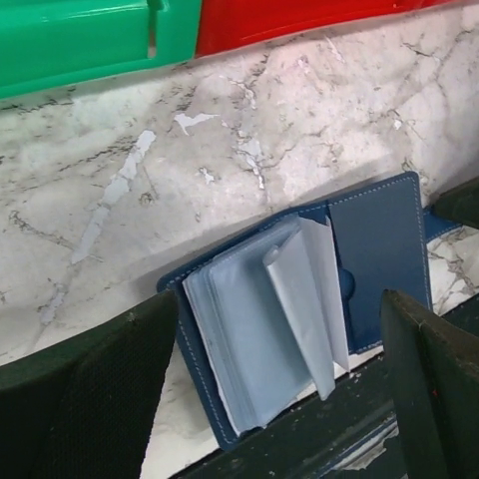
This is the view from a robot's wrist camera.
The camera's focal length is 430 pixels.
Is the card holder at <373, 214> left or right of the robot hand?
Right.
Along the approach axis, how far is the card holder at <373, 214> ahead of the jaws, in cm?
8.7 centimeters.
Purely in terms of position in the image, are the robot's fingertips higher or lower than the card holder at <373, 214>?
Lower.
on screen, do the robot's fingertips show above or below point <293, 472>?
Above.
